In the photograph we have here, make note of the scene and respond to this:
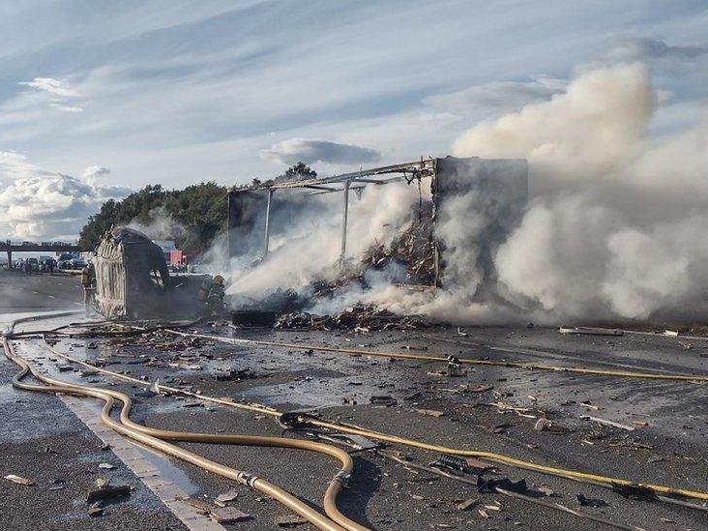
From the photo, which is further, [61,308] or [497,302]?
[61,308]

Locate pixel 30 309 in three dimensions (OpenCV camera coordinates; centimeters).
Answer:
(-1294, 178, 2968)

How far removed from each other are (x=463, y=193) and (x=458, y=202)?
293 millimetres

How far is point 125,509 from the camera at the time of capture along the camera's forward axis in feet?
18.5

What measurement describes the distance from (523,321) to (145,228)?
105ft

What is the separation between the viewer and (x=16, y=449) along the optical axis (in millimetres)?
7538

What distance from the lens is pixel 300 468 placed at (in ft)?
21.7

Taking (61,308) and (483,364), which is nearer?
(483,364)

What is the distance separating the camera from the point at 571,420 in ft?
27.6

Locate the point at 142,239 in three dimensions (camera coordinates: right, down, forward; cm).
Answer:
(-682, -84, 2413)

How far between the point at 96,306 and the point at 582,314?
1652cm

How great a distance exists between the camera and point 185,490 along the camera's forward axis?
6045mm

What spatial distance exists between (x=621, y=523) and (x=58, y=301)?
33812 millimetres

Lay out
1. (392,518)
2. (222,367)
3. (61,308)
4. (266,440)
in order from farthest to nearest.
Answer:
(61,308) > (222,367) > (266,440) > (392,518)

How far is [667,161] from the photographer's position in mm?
19500

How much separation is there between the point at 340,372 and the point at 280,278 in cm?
1386

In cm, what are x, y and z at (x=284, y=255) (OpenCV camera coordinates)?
(-251, -35, 2742)

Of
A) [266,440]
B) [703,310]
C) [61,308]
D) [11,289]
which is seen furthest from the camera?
[11,289]

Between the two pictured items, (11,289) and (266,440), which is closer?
(266,440)

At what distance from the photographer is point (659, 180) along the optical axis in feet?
64.2

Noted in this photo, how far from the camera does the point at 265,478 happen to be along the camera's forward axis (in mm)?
6280

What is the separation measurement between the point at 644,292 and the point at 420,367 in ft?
25.2

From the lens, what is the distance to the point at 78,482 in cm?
635
